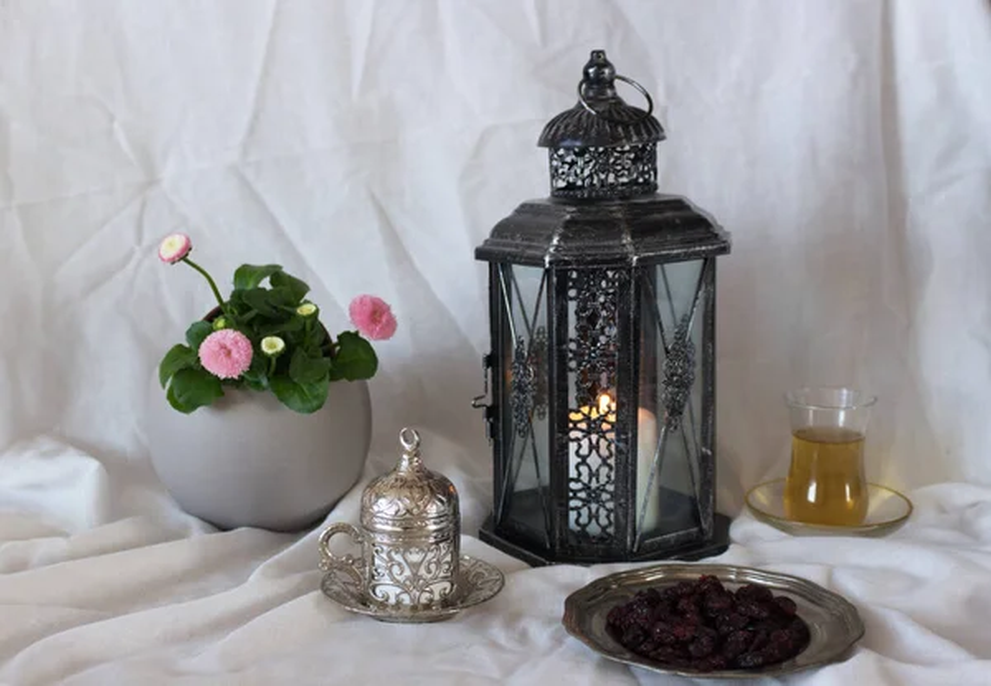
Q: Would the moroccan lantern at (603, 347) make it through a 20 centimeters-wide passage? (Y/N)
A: Y
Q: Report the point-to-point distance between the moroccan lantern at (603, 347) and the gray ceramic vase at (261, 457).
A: I get 25 centimeters.
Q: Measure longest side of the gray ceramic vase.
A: I'd guess 15 centimeters.
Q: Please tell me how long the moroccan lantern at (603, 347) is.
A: 35 centimeters.
